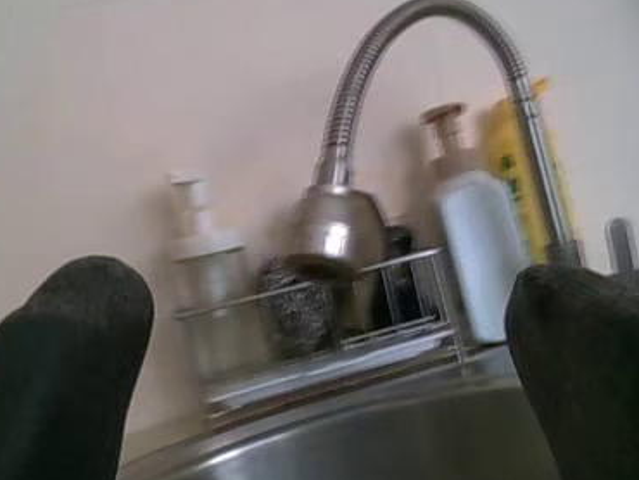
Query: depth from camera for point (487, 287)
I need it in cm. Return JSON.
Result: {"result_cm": 54.4}
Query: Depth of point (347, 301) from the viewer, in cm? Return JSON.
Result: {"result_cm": 52.0}
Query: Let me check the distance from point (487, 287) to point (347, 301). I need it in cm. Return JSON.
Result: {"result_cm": 11.0}
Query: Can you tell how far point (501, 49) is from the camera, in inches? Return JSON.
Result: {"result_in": 19.2}
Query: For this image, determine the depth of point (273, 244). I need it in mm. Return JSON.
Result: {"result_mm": 573}
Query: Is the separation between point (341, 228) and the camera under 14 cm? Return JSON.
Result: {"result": false}
